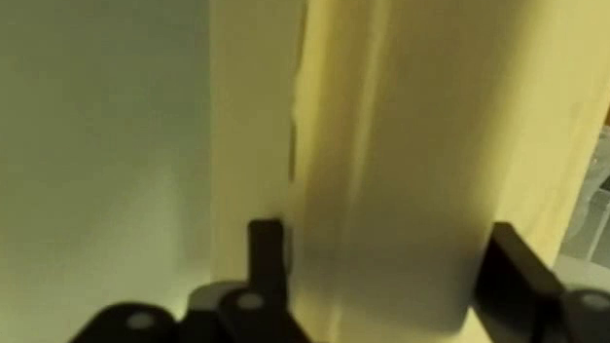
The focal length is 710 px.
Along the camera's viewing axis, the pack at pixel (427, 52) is 135 mm out.
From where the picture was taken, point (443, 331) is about 166 mm away.
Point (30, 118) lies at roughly 225 mm from the camera.
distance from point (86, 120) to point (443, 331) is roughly 145 mm
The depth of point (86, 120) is 245 mm.
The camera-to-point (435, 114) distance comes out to 141 mm.
